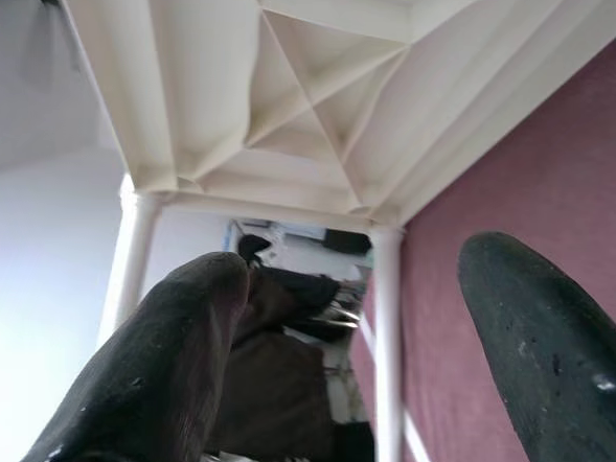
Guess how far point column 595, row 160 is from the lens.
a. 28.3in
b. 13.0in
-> b
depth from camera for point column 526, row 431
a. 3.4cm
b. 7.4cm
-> b
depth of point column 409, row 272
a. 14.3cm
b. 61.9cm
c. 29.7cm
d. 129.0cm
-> b
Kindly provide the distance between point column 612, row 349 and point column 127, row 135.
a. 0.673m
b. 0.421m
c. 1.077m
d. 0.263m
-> b
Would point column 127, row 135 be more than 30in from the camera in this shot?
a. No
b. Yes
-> a
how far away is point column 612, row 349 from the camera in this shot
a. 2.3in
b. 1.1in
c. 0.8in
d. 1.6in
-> a
